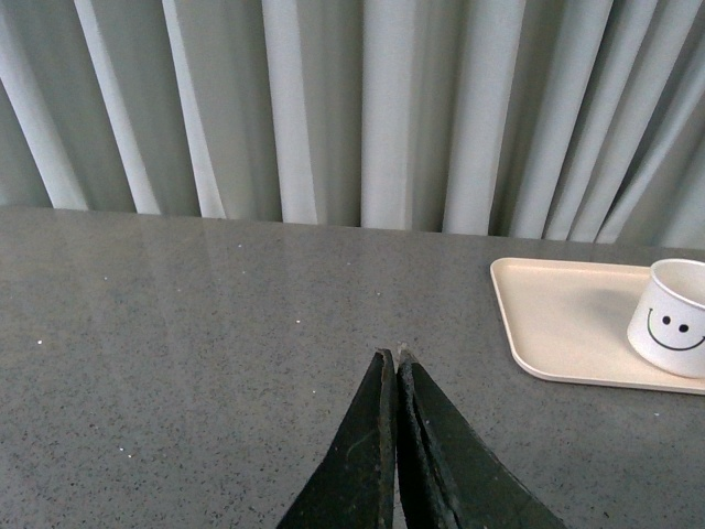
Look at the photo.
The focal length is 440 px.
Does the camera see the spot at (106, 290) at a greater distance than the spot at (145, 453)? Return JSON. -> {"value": true}
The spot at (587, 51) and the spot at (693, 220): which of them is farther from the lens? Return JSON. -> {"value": "spot at (693, 220)"}
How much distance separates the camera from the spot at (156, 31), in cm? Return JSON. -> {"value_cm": 59}
